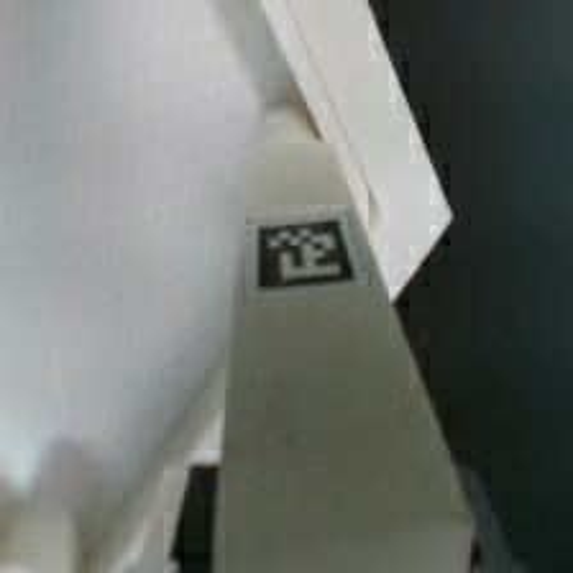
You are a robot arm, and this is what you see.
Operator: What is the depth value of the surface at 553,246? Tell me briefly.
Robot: Roughly 7.9 inches.
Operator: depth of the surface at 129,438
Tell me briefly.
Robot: The camera is 7.9 inches from the surface at 129,438.
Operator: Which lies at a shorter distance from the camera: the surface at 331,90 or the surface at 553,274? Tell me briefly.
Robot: The surface at 331,90 is nearer the lens.
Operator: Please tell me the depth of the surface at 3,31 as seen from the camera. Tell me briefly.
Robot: Roughly 6.0 inches from the viewpoint.
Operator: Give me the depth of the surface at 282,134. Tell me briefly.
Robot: Estimated at 6.1 inches.
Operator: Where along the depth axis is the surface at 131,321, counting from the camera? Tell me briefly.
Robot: 7.3 inches, roughly.
